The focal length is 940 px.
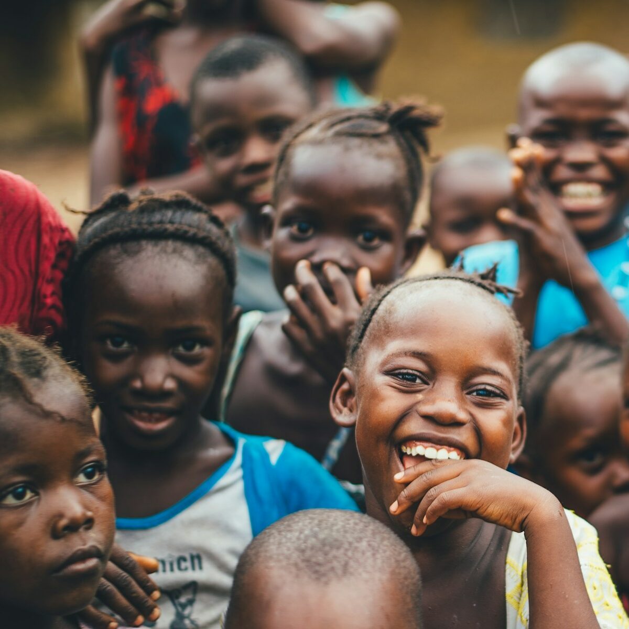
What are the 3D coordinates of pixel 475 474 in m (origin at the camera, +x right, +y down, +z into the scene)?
(0.32, 0.32, 1.91)

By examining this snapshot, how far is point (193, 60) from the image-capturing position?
13.7 feet

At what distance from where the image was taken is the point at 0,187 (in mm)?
2229

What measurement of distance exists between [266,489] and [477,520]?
1.78ft

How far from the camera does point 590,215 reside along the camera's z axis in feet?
11.5

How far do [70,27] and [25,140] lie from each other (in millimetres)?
1479

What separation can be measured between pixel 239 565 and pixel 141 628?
2.06 feet

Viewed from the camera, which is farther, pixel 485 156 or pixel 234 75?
pixel 485 156

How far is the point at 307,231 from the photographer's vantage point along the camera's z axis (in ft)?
9.52

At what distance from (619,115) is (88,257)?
213 cm

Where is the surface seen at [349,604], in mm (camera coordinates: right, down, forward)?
(59, 487, 1588)

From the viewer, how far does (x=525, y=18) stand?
10875 millimetres

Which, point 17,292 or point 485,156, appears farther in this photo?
point 485,156

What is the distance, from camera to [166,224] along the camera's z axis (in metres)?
2.54

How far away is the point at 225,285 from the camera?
2611mm

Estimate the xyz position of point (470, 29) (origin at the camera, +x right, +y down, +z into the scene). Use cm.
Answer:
(181, -331, 1097)

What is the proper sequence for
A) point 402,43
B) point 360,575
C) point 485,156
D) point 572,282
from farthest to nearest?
point 402,43
point 485,156
point 572,282
point 360,575

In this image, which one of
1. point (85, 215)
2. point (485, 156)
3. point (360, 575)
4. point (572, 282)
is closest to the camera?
point (360, 575)

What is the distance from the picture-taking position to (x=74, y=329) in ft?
8.05

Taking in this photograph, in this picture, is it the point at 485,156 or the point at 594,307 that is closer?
the point at 594,307

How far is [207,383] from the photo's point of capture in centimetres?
246

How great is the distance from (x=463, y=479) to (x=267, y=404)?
3.76 feet

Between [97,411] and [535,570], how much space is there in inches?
69.9
